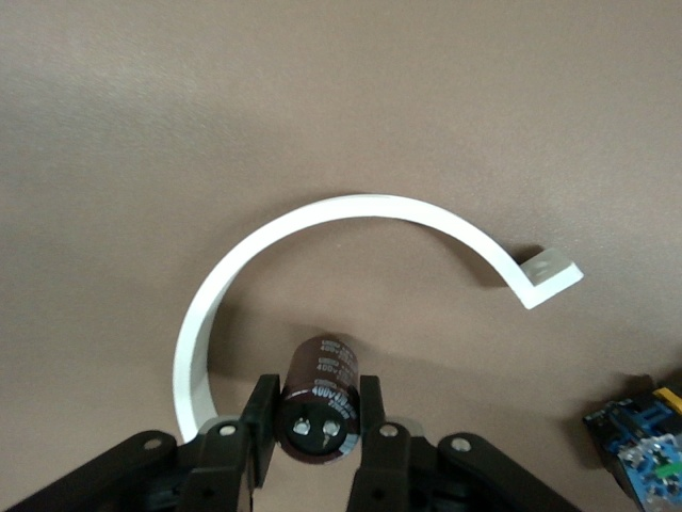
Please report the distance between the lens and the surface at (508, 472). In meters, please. 0.100 meters
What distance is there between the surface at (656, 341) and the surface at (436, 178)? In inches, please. 5.1 inches
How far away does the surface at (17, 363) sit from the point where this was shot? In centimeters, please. 19.0 centimeters
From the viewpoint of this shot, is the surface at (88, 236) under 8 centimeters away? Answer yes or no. No
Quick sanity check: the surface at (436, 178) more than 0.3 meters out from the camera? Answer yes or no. No
